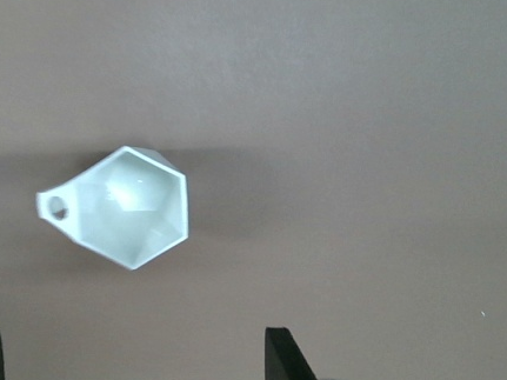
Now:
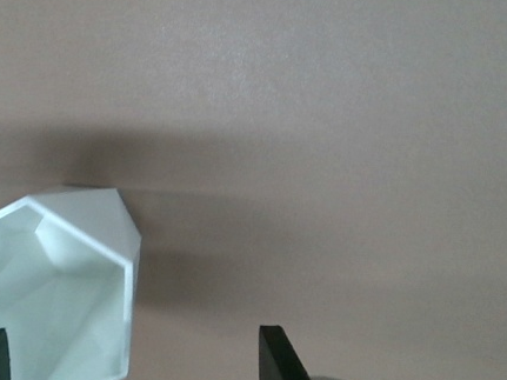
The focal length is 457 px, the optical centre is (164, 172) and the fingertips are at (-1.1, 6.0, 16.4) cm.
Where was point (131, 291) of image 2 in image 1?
[185, 192]
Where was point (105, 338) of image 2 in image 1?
[172, 218]
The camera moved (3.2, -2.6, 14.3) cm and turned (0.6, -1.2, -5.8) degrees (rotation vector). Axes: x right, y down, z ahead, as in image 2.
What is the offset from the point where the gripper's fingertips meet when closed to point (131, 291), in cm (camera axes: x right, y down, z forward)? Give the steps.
Same point in image 1: (185, 192)
Lens distortion: small
Without the rotation = (185, 192) rotated by (-0.6, 1.2, 5.8) degrees = (192, 199)
Shift in y = 199 − 291 = -92 px
Pixels from centre = 199 − 172 = 27 px
Depth = (focal length × move down − pixels from centre × move ahead) ÷ shift = (457 × (-2.6) − 27 × 14.3) ÷ (-92) = (-1188.2 − 386.1) ÷ (-92) = -1574.3 ÷ (-92) = 17.1 cm
Right of the camera = (x − centre x) × depth ÷ focal length = (131 − 164) × 17.1 ÷ 457 = -1.2 cm
Down from the camera = (y − centre y) × depth ÷ focal length = (291 − 172) × 17.1 ÷ 457 = 4.5 cm
Offset = (right, down, depth) − fingertips = (-1.2, 4.5, 17.1) − (-1.1, 6.0, 16.4) = (-0.1, -1.5, 0.7) cm
If I closed now, would that point be between the fingertips? maybe
